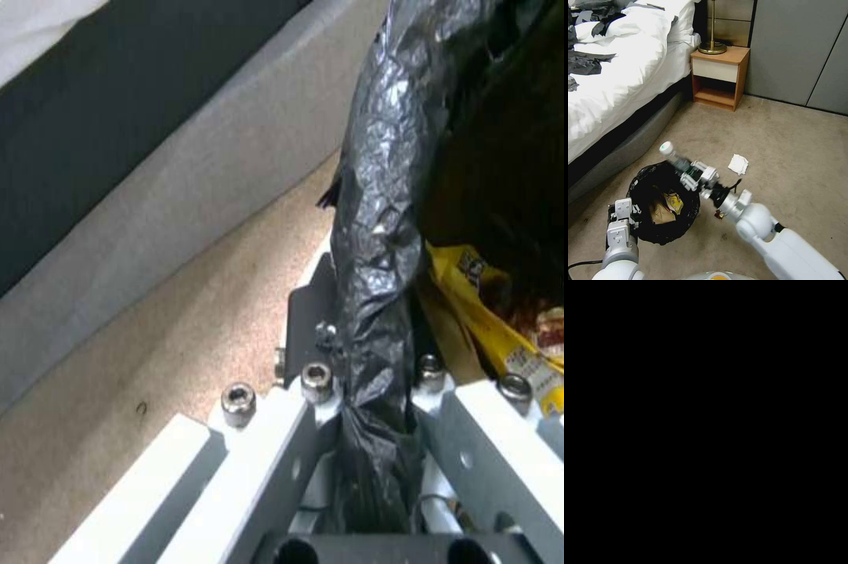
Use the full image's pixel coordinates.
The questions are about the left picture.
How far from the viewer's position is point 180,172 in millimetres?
494

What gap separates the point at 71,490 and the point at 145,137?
0.340m

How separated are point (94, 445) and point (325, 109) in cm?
47.3

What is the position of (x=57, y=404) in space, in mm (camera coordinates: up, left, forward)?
(-127, 310, 531)

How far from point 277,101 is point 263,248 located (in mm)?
159

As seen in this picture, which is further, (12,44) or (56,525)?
(56,525)

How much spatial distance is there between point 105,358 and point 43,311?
96 mm

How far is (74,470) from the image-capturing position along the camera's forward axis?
491 millimetres

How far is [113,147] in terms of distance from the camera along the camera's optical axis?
40.4cm

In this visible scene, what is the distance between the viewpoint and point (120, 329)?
1.847 feet

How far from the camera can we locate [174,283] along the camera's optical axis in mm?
579

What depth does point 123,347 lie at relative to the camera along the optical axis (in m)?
0.552

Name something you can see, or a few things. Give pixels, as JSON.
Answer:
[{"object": "black bag", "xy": [379, 259]}]

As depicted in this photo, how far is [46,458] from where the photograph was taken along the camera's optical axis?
0.504m

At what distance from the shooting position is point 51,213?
390 millimetres

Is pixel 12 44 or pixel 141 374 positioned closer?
pixel 12 44

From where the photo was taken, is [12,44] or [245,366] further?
[245,366]

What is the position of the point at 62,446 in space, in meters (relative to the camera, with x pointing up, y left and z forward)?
(-0.165, 0.291, 0.508)
